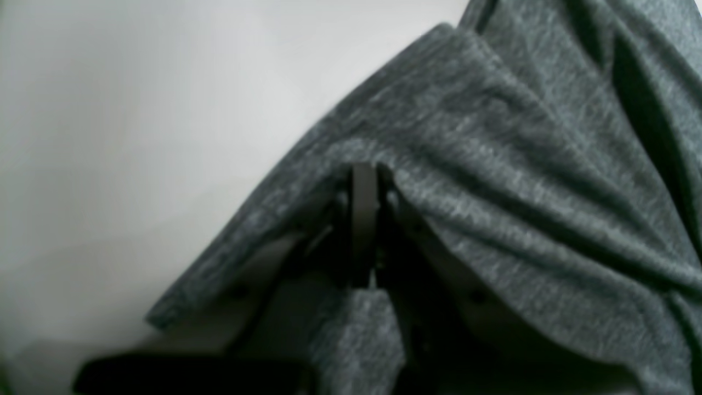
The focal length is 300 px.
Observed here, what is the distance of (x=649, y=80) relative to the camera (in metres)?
0.155

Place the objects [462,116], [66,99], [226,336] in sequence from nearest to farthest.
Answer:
[226,336]
[66,99]
[462,116]

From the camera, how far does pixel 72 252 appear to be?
0.316ft

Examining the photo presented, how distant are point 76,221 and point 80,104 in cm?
3.8

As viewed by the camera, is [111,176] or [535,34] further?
[535,34]

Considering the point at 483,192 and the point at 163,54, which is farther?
the point at 483,192

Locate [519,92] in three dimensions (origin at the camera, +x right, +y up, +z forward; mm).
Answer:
(71, 47, 129)

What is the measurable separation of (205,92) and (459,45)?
10.3 cm

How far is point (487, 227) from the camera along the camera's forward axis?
0.431 ft

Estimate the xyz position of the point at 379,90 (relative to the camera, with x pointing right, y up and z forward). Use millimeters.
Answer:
(9, 45, 121)

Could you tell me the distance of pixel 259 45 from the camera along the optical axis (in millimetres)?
110

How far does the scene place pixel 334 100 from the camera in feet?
0.384

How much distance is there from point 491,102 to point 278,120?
0.090 metres

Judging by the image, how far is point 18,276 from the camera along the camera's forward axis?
0.093 metres

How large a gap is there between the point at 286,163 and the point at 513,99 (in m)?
0.101

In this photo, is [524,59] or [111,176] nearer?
[111,176]

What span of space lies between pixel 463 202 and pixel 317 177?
64 mm

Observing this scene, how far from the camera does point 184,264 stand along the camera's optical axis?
0.105 meters

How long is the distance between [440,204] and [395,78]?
5.5 centimetres

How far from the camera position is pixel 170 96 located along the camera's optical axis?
102mm

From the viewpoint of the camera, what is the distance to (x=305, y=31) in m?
0.114

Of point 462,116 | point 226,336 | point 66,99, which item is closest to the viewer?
point 226,336

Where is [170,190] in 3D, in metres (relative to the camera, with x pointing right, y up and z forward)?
(-0.065, 0.004, 0.103)
